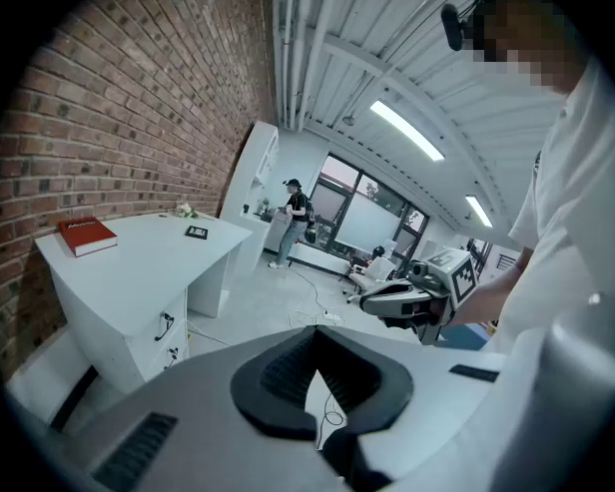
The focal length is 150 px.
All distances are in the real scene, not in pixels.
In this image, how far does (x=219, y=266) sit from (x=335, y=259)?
9.443 feet

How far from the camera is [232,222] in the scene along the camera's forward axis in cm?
174.6

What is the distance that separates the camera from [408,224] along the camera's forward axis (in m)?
3.84

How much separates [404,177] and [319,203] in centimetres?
221.8

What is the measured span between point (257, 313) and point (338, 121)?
10.852 feet

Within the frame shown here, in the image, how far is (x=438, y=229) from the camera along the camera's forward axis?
3.60 m

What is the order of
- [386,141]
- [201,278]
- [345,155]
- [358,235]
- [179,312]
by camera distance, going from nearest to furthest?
[179,312] → [201,278] → [386,141] → [345,155] → [358,235]

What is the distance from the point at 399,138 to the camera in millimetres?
2037

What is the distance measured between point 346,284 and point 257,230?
7.584ft

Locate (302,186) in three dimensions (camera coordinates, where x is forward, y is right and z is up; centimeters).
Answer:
(298.2, -11.7, 123.4)

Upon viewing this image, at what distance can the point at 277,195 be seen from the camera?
2946 mm

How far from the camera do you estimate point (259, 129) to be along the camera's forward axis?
1501 millimetres

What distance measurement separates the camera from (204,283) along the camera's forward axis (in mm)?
1018

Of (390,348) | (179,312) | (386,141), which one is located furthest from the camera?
(386,141)

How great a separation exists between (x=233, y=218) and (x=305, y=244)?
6.302 ft

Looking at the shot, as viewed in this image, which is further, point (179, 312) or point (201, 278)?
point (201, 278)

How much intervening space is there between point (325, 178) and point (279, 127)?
1490mm

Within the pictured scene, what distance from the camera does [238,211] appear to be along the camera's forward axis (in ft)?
5.66

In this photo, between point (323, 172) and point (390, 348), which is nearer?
point (390, 348)

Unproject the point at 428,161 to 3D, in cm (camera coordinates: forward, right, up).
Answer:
(215.6, 227.7, 162.9)

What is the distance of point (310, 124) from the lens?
2.61 m

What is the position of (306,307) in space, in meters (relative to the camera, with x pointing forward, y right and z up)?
(1.835, -0.022, -0.790)

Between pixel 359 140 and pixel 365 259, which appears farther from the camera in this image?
pixel 365 259
